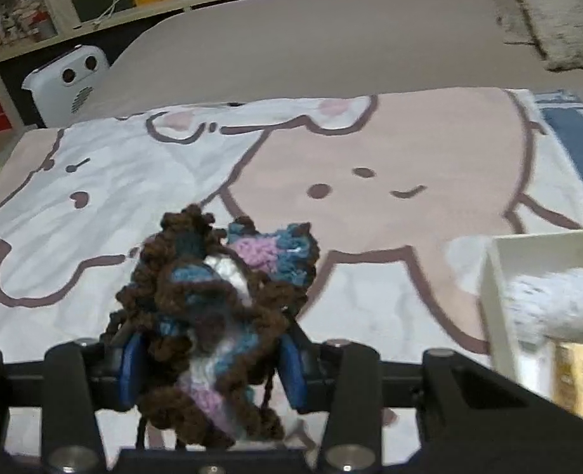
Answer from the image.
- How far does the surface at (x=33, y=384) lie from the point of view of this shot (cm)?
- 8 cm
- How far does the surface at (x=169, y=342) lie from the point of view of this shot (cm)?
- 11 cm
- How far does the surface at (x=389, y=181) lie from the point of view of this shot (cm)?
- 45 cm
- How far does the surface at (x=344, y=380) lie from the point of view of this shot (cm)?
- 8 cm
